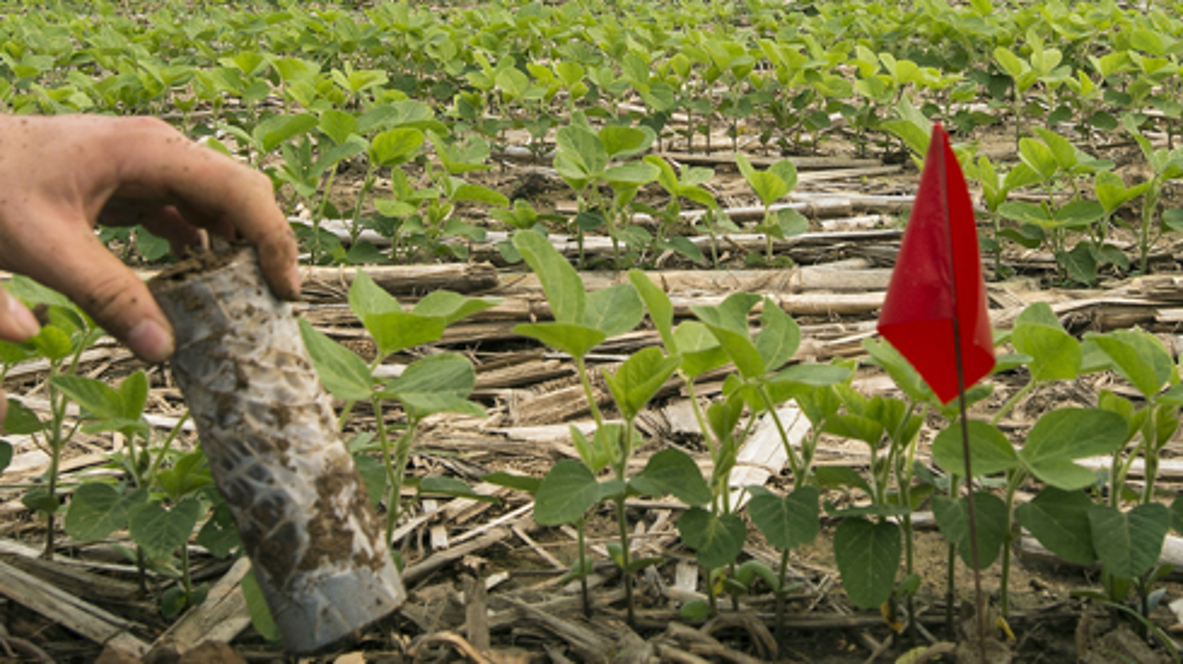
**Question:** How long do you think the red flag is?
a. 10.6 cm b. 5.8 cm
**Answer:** a.

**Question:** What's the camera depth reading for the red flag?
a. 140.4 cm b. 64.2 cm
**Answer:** b.

